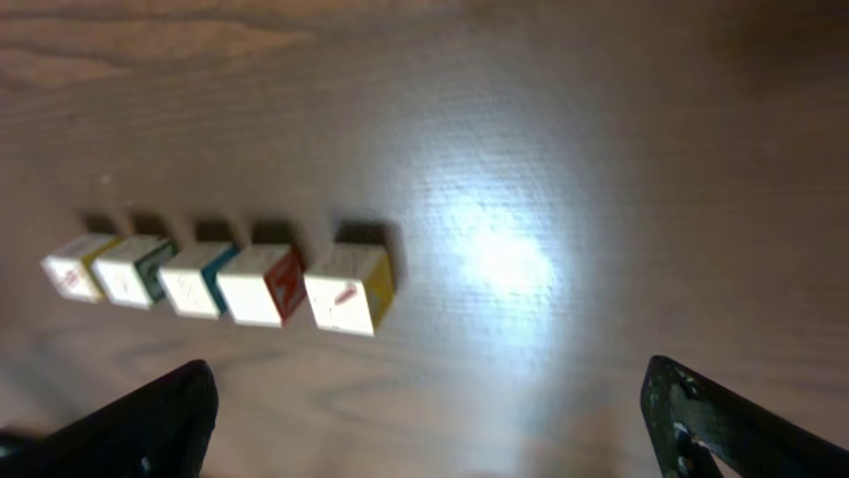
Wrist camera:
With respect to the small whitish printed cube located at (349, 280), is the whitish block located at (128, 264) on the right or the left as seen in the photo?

left

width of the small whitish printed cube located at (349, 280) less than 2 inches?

Yes.

